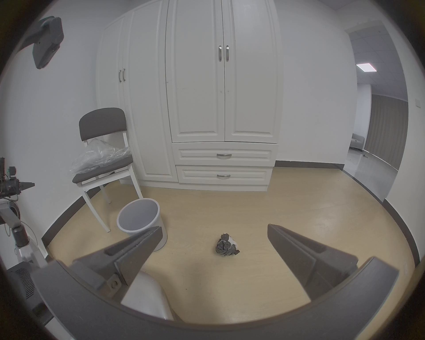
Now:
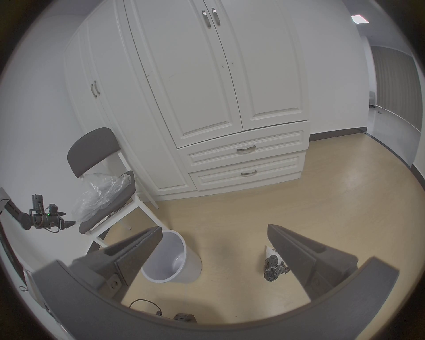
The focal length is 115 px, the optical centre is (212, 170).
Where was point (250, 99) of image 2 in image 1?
[234, 119]
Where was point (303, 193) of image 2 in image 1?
[266, 202]
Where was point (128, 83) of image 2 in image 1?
[151, 82]
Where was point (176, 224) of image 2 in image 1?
hidden
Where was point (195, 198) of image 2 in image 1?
[175, 190]
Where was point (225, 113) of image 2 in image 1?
[214, 125]
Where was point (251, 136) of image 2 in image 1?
[229, 146]
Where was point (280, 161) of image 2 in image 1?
[250, 172]
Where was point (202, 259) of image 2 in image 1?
[168, 235]
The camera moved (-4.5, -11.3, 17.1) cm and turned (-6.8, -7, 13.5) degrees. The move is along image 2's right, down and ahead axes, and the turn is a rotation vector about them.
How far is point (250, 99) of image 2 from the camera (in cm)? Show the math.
Same point in image 1: (234, 119)
Lens distortion: too large to triangulate
Estimated depth: about 48.8 cm
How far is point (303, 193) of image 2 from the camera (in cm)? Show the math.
Same point in image 1: (266, 202)
Lens distortion: too large to triangulate
Estimated depth: about 64.2 cm
